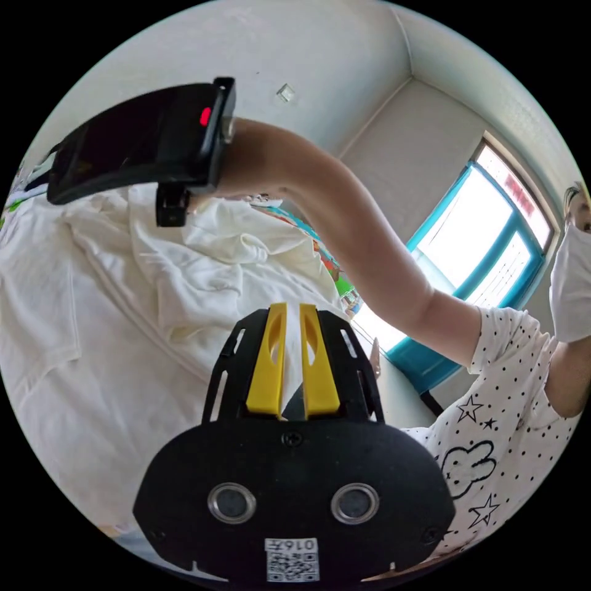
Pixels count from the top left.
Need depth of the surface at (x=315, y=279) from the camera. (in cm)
43.3 cm

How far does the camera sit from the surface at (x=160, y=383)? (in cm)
11.9 cm

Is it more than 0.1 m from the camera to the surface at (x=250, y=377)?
Nope

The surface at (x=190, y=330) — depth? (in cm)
15.3 cm

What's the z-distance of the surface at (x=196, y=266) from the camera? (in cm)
21.6 cm

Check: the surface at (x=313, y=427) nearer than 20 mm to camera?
Nope

